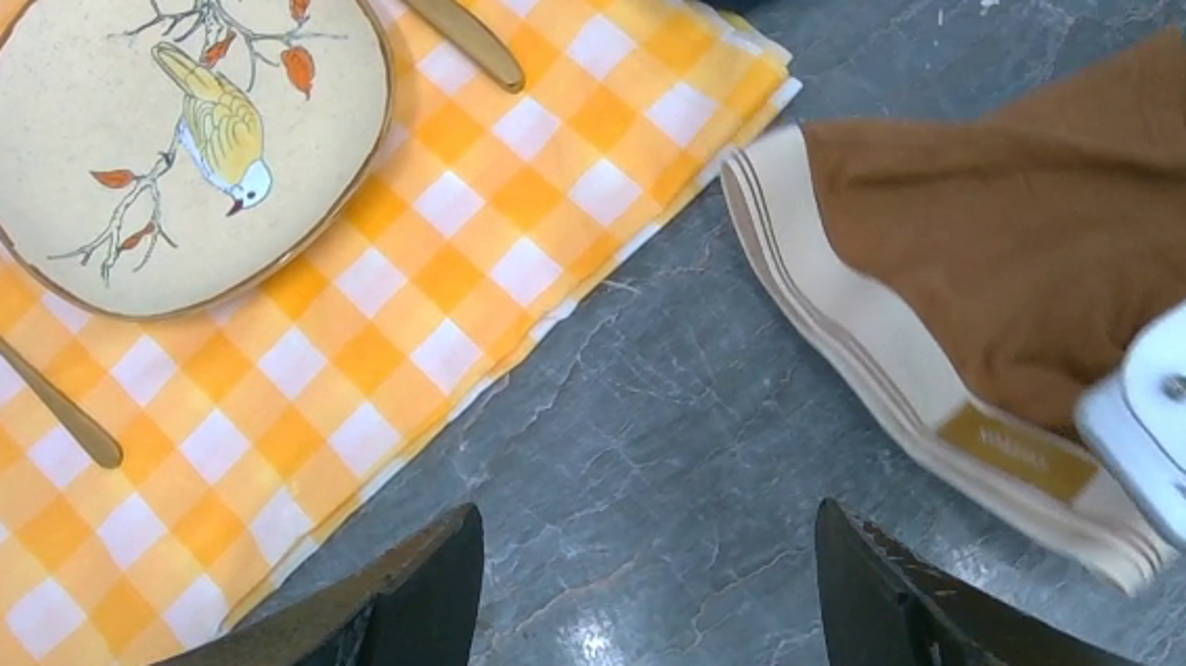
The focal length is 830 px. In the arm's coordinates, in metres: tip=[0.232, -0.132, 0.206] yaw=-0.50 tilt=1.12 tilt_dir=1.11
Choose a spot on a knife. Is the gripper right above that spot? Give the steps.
Knife: pixel (474, 32)
Spot straight below the gripper: (695, 577)
Error right in the image ≈ -0.098 m
Error up in the image ≈ 0.253 m
Image right, in the arm's axes = (cos(yaw), sin(yaw)) = (cos(-0.50), sin(-0.50)) = (0.878, -0.479)
Image up, in the arm's axes = (-sin(yaw), cos(yaw)) = (0.479, 0.878)
Move = error right · image right + error up · image up = -0.098 · (0.878, -0.479) + 0.253 · (0.479, 0.878) = (0.035, 0.269) m
New position = tip + move = (0.232, -0.132) + (0.035, 0.269) = (0.267, 0.137) m
Length of the move = √(0.035² + 0.269²) = 0.271 m
Lined up (within 0.02 m)? 0.271 ≥ 0.02, so no
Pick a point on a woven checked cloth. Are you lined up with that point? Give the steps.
Woven checked cloth: pixel (265, 409)
Spot straight below the gripper: (695, 577)
Error right in the image ≈ -0.188 m
Error up in the image ≈ 0.074 m
Image right, in the arm's axes = (cos(yaw), sin(yaw)) = (cos(-0.50), sin(-0.50)) = (0.878, -0.479)
Image up, in the arm's axes = (-sin(yaw), cos(yaw)) = (0.479, 0.878)
Move = error right · image right + error up · image up = -0.188 · (0.878, -0.479) + 0.074 · (0.479, 0.878) = (-0.130, 0.155) m
New position = tip + move = (0.232, -0.132) + (-0.130, 0.155) = (0.102, 0.023) m
Length of the move = √((-0.130)² + 0.155²) = 0.202 m
Lined up (within 0.02 m)? 0.202 ≥ 0.02, so no
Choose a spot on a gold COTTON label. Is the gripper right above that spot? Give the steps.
Gold COTTON label: pixel (1019, 451)
Spot straight below the gripper: (695, 577)
Error right in the image ≈ 0.130 m
Error up in the image ≈ 0.046 m
Image right, in the arm's axes = (cos(yaw), sin(yaw)) = (cos(-0.50), sin(-0.50)) = (0.878, -0.479)
Image up, in the arm's axes = (-sin(yaw), cos(yaw)) = (0.479, 0.878)
Move = error right · image right + error up · image up = 0.130 · (0.878, -0.479) + 0.046 · (0.479, 0.878) = (0.136, -0.022) m
New position = tip + move = (0.232, -0.132) + (0.136, -0.022) = (0.368, -0.154) m
Length of the move = √(0.136² + (-0.022)²) = 0.138 m
Lined up (within 0.02 m)? 0.138 ≥ 0.02, so no
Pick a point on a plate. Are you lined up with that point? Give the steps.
Plate: pixel (187, 95)
Spot straight below the gripper: (695, 577)
Error right in the image ≈ -0.236 m
Error up in the image ≈ 0.226 m
Image right, in the arm's axes = (cos(yaw), sin(yaw)) = (cos(-0.50), sin(-0.50)) = (0.878, -0.479)
Image up, in the arm's axes = (-sin(yaw), cos(yaw)) = (0.479, 0.878)
Move = error right · image right + error up · image up = -0.236 · (0.878, -0.479) + 0.226 · (0.479, 0.878) = (-0.099, 0.311) m
New position = tip + move = (0.232, -0.132) + (-0.099, 0.311) = (0.133, 0.179) m
Length of the move = √((-0.099)² + 0.311²) = 0.326 m
Lined up (within 0.02 m)? 0.326 ≥ 0.02, so no
